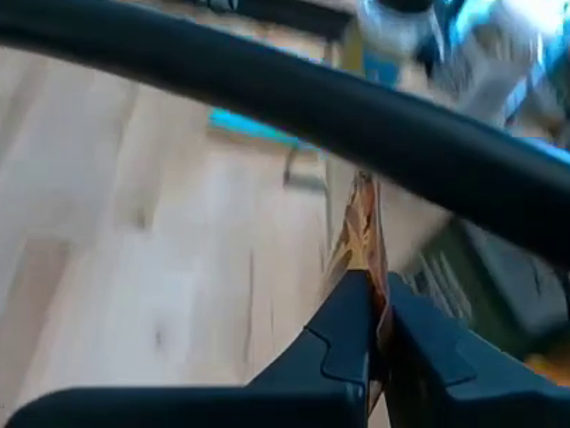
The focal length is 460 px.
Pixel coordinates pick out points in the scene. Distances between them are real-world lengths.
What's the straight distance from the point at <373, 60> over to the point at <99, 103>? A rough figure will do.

about 31 cm

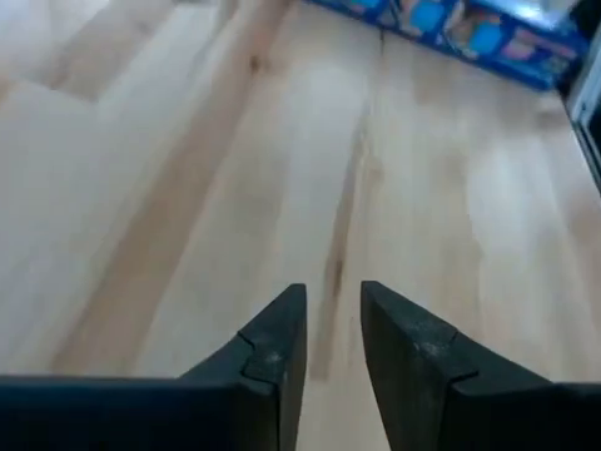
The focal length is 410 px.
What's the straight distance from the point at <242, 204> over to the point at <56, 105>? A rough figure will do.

about 13 cm

